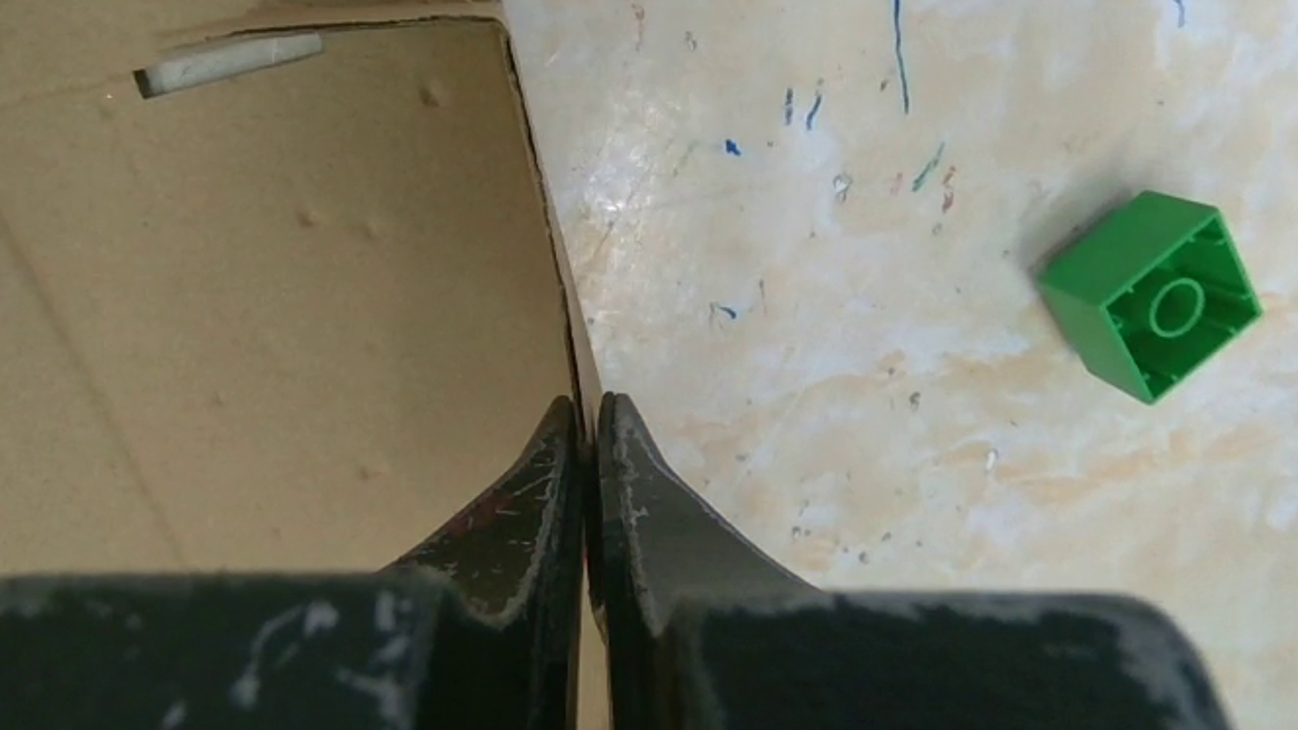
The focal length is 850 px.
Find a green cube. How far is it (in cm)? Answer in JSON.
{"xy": [1146, 288], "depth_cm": 17.6}
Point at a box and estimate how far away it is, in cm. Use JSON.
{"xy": [183, 327], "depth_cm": 15.2}
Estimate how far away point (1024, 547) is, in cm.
21.9
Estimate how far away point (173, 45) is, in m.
0.14
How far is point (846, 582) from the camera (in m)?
0.21
